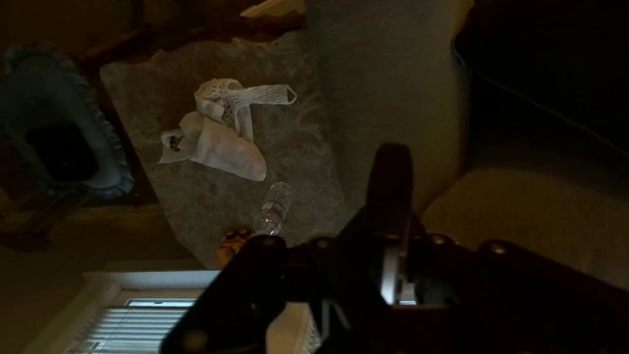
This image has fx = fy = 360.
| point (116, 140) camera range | 111 centimeters. |
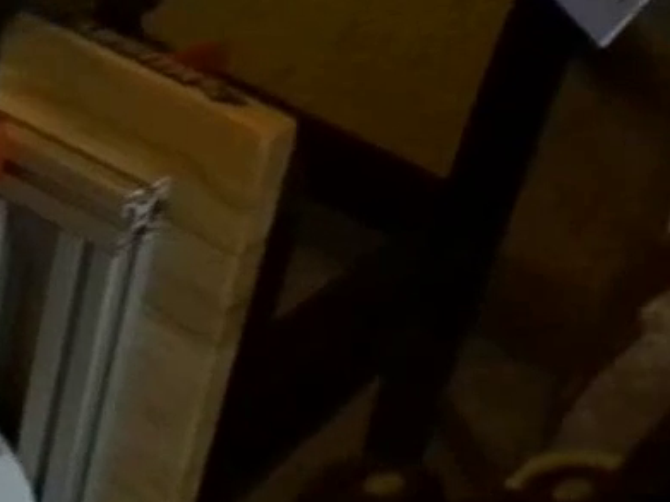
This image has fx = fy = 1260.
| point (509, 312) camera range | 148 centimeters. |
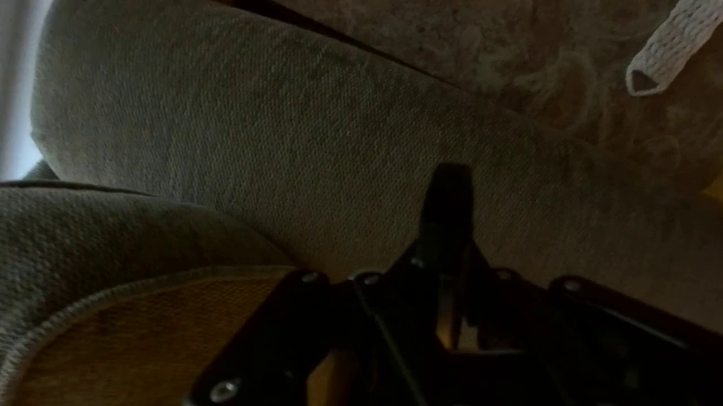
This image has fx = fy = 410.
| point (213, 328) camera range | 23 centimeters. |
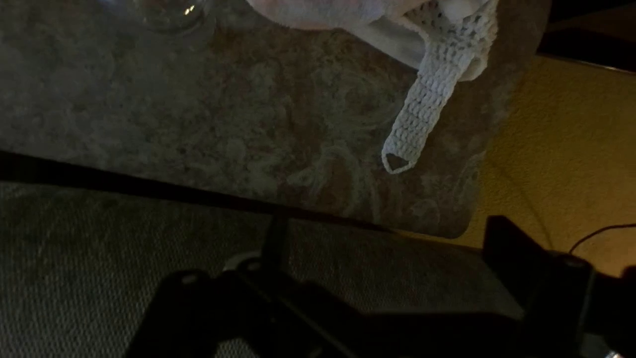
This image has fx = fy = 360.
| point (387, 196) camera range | 41 centimeters. |
